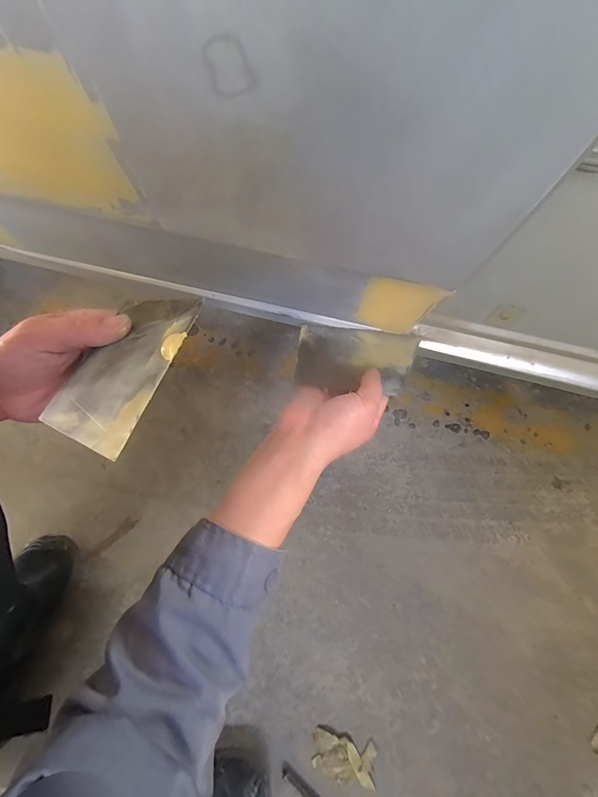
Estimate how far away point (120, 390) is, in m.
0.226
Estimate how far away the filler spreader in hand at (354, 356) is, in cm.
36.7
